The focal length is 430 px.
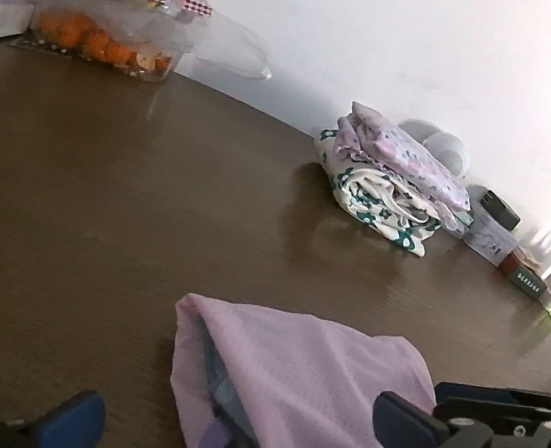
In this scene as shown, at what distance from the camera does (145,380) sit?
0.560 ft

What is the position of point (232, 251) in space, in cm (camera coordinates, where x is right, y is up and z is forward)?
(-2.9, -1.9, 28.8)

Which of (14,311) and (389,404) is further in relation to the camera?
(14,311)

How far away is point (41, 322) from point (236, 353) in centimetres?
9.0

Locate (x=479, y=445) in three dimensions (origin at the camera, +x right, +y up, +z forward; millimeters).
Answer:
(45, -45, 74)

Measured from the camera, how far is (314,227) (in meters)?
0.387

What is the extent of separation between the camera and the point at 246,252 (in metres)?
0.297

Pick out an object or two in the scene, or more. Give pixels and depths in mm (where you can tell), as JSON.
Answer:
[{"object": "folded lilac garment", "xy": [299, 385]}, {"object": "dark wooden table", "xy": [12, 224], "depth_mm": 202}]

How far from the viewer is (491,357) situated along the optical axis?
38.1 cm

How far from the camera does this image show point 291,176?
467mm

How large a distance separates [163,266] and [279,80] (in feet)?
1.519

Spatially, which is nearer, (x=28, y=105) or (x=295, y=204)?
(x=28, y=105)

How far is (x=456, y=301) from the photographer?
441 mm

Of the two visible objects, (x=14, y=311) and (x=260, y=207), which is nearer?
(x=14, y=311)

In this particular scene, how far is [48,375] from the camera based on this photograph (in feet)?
0.479

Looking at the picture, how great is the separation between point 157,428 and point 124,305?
6.8 cm

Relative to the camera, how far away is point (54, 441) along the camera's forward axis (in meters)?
0.087

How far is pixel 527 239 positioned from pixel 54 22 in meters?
0.884
